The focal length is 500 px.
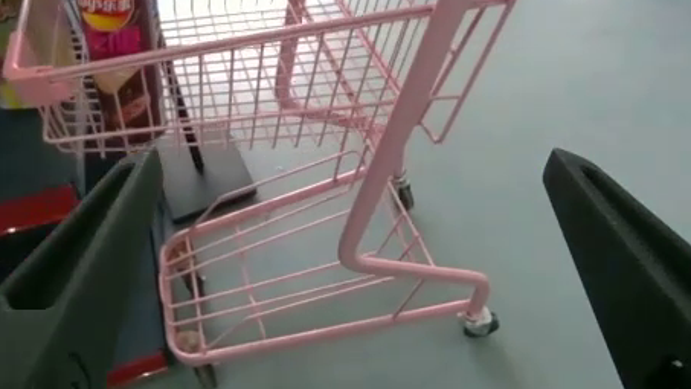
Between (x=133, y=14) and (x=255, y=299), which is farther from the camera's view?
(x=255, y=299)

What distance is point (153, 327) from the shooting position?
2.926 ft

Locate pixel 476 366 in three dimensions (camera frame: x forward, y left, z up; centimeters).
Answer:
(102.5, -26.0, -34.4)

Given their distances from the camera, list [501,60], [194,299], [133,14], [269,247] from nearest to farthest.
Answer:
[133,14] → [194,299] → [269,247] → [501,60]

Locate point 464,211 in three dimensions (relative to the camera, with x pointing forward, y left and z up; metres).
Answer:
(1.285, -0.297, -0.042)

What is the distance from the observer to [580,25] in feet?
5.991

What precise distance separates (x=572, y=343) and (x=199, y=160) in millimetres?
961

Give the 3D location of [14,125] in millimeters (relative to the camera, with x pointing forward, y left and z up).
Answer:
(661, 461, 96)

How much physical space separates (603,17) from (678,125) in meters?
0.556

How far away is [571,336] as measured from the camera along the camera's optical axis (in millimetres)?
1082

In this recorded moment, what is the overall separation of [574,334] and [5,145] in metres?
1.096

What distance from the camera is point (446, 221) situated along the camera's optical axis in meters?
1.262

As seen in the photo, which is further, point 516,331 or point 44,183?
point 516,331

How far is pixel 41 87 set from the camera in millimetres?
402

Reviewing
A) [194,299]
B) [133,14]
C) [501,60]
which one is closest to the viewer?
[133,14]

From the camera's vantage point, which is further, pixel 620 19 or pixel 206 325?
pixel 620 19

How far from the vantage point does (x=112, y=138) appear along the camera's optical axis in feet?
1.605

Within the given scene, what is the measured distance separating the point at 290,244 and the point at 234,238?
0.436ft

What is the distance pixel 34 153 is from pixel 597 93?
61.28 inches

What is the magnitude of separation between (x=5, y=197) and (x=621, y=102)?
5.337 ft

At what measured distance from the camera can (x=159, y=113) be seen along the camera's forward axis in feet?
1.615

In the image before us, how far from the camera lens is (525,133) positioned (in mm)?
1471

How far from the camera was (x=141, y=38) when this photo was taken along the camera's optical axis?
0.430 m
